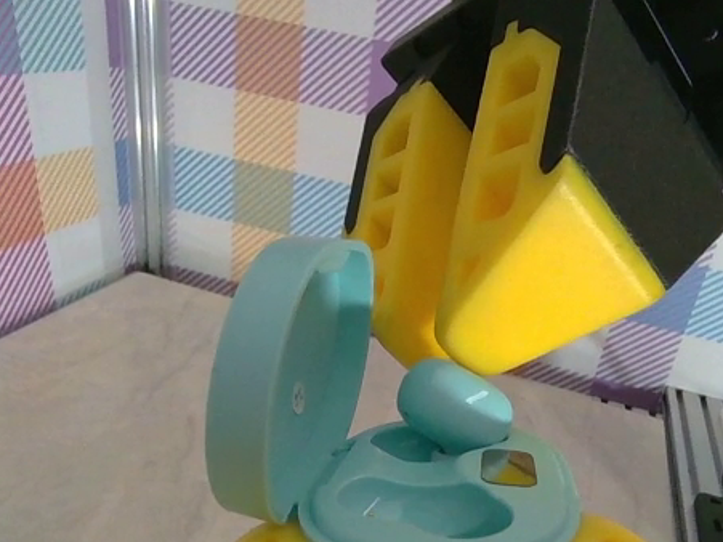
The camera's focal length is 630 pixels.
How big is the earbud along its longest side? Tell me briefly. Roughly 1.9cm.
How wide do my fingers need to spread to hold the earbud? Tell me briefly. It measures about 1.3cm.
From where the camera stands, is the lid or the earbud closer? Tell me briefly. The lid sits closer.
